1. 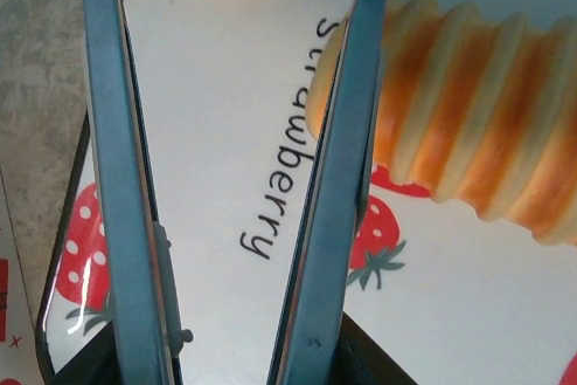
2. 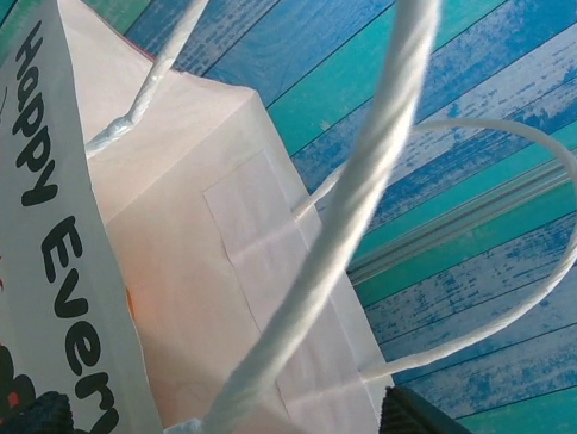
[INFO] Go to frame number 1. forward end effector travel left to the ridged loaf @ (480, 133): 6 cm.
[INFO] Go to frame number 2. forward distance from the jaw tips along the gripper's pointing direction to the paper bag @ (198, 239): 16 cm.
